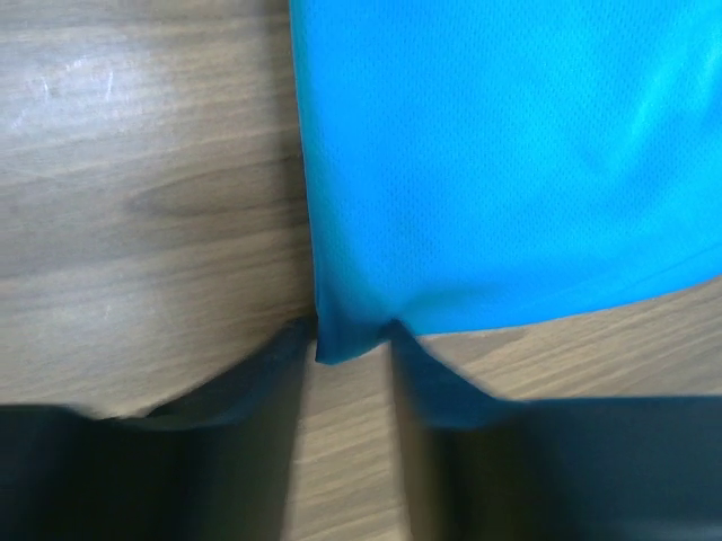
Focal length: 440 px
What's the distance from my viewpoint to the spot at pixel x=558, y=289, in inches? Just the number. 6.2
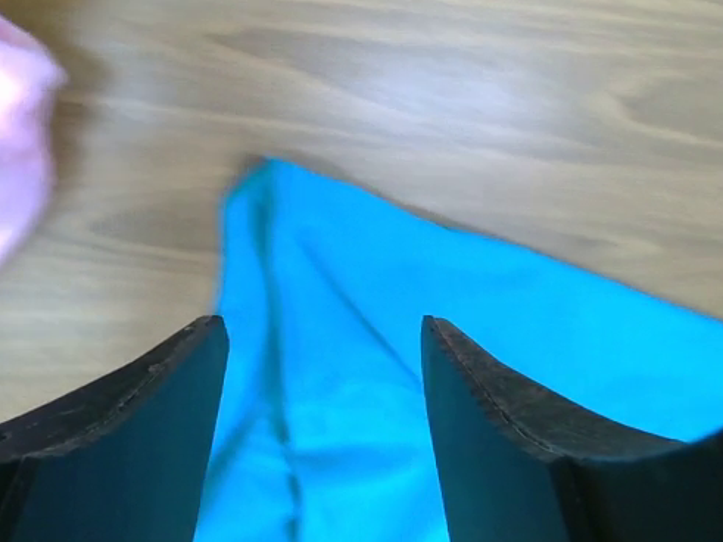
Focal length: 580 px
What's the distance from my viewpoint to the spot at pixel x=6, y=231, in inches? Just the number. 7.4
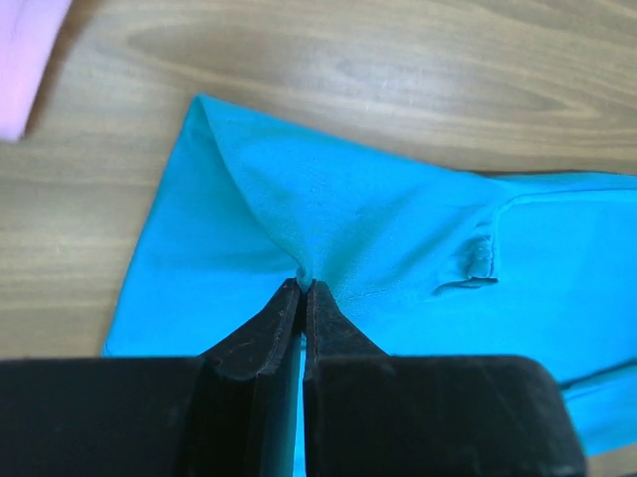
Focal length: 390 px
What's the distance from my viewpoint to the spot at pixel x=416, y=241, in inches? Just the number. 9.6
